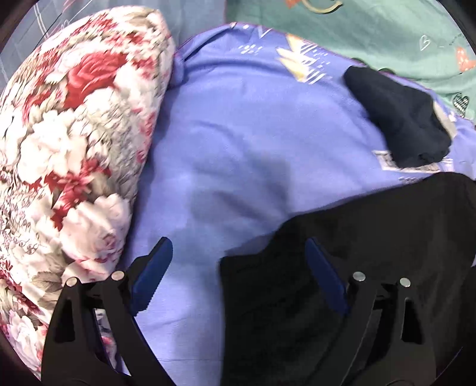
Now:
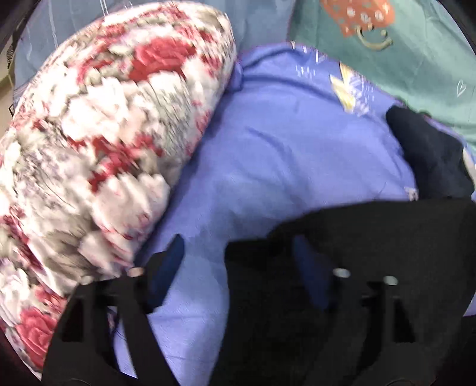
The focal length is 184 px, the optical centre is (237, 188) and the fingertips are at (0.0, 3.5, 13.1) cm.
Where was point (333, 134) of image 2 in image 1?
[289, 110]
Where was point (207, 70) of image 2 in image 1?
[141, 74]
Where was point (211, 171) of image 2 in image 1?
[169, 171]
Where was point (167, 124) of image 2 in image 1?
[108, 143]
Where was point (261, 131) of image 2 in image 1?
[210, 121]
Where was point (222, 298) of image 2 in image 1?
[211, 298]
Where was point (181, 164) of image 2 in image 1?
[134, 174]
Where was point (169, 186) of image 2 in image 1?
[127, 199]
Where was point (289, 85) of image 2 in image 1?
[235, 66]
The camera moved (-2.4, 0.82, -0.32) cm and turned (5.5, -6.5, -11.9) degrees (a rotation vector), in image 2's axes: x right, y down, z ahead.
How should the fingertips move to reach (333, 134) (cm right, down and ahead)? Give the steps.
Match in image 1: (289, 110)
Lens distortion: too large to triangulate
Depth by eye ~ 20.6 cm
Right of the camera ~ 12.3 cm
Down from the camera ~ -7.0 cm
Offset = (right, down, depth) - fingertips = (12.3, -7.0, 20.6) - (0.0, 3.5, 13.1) = (12.3, -10.5, 7.5) cm
Between the fingers? no
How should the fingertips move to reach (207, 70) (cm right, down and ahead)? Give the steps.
Match in image 1: (141, 74)
Lens distortion: too large to triangulate
Depth by eye ~ 16.8 cm
Right of the camera ~ -3.3 cm
Down from the camera ~ -13.0 cm
Offset = (right, down, depth) - fingertips = (-3.3, -13.0, 16.8) - (0.0, 3.5, 13.1) = (-3.3, -16.5, 3.7) cm
Between the fingers? no
